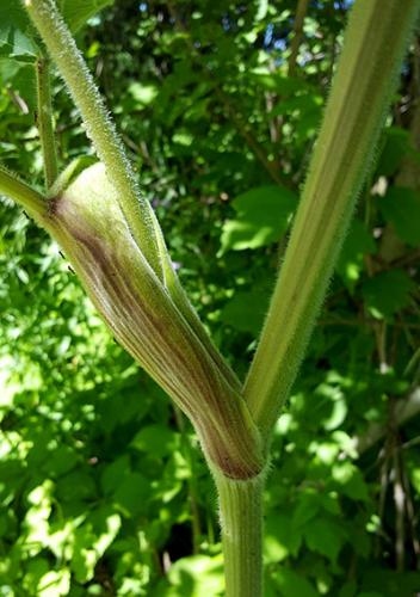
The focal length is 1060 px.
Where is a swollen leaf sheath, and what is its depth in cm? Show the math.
Position in the image: (150, 319)
Endpoints: (65, 190), (253, 474)
Span in pixels = √((253 - 65)² + (474 - 190)²) = 341 px
Actual span ≈ 11.9 cm
Depth = focal length × actual span / span in pixels = 1060 × 11.9 / 341 = 37.0 cm
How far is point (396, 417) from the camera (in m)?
0.905
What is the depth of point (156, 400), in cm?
95.4
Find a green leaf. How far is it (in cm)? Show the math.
Position in the image: (259, 217)
Endpoints: (220, 252), (291, 191)
Span in pixels = √((291 - 220)² + (252 - 191)²) = 94 px
Actual span ≈ 6.8 cm
Depth = focal length × actual span / span in pixels = 1060 × 6.8 / 94 = 76.7 cm
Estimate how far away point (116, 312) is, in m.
0.375
